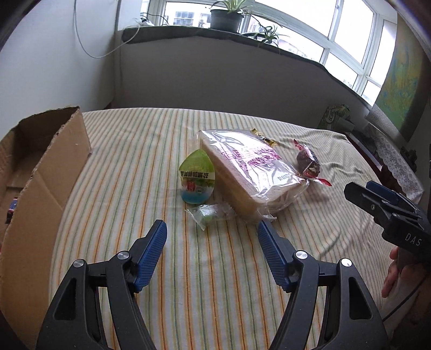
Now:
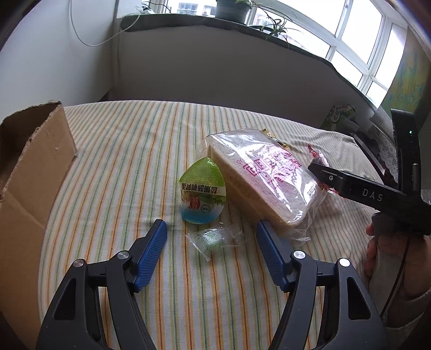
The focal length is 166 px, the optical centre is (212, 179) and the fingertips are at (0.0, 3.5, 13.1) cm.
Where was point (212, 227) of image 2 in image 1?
[206, 204]
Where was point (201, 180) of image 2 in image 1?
[195, 168]
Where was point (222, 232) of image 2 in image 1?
[215, 208]
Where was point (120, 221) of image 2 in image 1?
[131, 202]
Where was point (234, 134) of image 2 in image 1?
[224, 132]
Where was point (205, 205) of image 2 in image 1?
[199, 188]
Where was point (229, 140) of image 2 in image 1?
[218, 136]
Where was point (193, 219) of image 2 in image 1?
[190, 200]
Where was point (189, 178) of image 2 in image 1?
[186, 166]
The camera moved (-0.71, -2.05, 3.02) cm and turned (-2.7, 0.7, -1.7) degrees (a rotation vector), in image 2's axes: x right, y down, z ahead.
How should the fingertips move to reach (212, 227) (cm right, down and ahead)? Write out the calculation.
In image 1: (206, 204)
Lens distortion: small
Corrected for the turn = (206, 204) rotated by (2.7, -0.7, 1.7) degrees = (203, 196)
Disparity in y = 196 − 227 = -31 px
Pixels from centre = 196 − 179 = 17 px
Depth = (focal length × move down − pixels from centre × move ahead) ÷ disparity = (166 × (-2.05) − 17 × 3.02) ÷ (-31) = (-340.3 − 51.34) ÷ (-31) = -391.64 ÷ (-31) = 12.6 cm
Right of the camera ≈ 0.0 cm
Down from the camera ≈ 3.8 cm
Offset = (right, down, depth) − fingertips = (0.0, 3.8, 12.6) − (0.0, 3.5, 13.1) = (0.0, 0.3, -0.5) cm
Would closing now pinch that exact spot? yes
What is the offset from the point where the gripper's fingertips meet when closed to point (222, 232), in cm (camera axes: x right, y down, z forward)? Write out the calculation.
In image 1: (215, 208)
Lens distortion: small
Corrected for the turn = (215, 208) rotated by (2.7, -0.7, 1.7) degrees = (212, 200)
Disparity in y = 200 − 232 = -32 px
Pixels from centre = 200 − 179 = 21 px
Depth = (focal length × move down − pixels from centre × move ahead) ÷ disparity = (166 × (-2.05) − 21 × 3.02) ÷ (-32) = (-340.3 − 63.42) ÷ (-32) = -403.72 ÷ (-32) = 12.6 cm
Right of the camera ≈ 0.8 cm
Down from the camera ≈ 4.2 cm
Offset = (right, down, depth) − fingertips = (0.8, 4.2, 12.6) − (0.0, 3.5, 13.1) = (0.8, 0.7, -0.5) cm
Would closing now pinch that exact spot? yes
